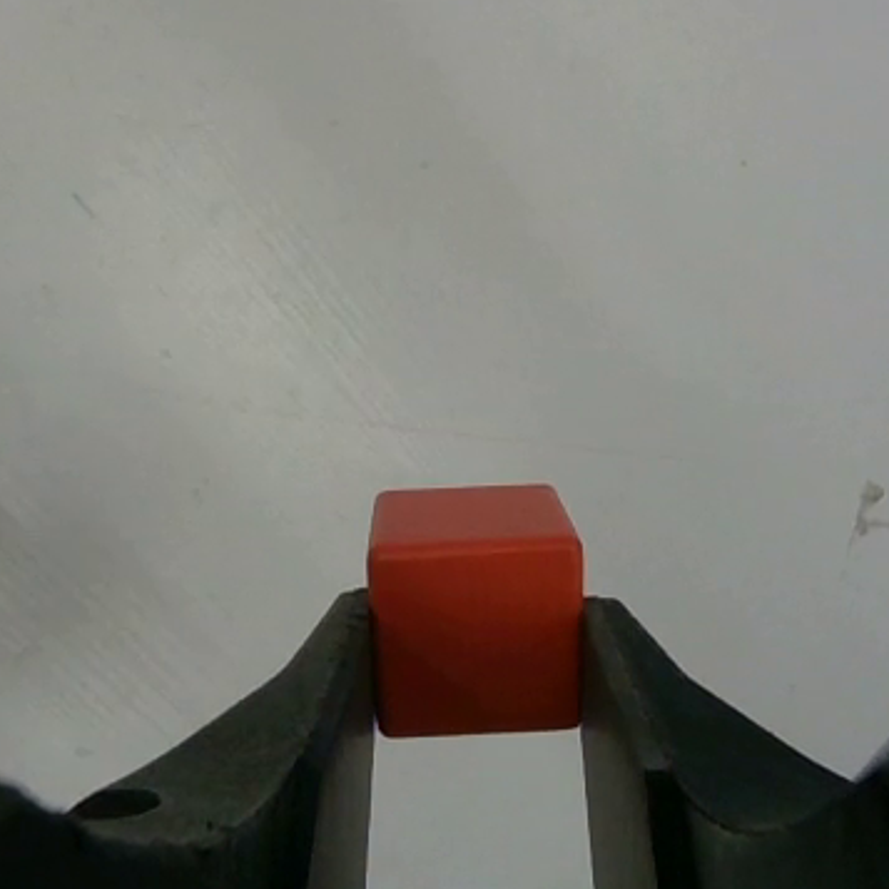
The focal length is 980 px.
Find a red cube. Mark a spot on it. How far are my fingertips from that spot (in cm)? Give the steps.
Where the fingertips would meet: at (488, 591), depth ≈ 14.9 cm
Red cube: at (474, 569), depth ≈ 12.9 cm
Forward = object depth - fingertip depth = 12.9 - 14.9 = -2.0 cm
Right of the fingertips ≈ -0.2 cm
Down from the fingertips ≈ -0.5 cm
Straight-line distance = sqrt(forward^2 + right^2 + down^2) = sqrt((-2.0)^2 + (-0.2)^2 + (-0.5)^2) = 2.1 cm
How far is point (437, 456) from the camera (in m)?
0.361
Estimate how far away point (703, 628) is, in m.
0.410
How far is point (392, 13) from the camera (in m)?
0.331
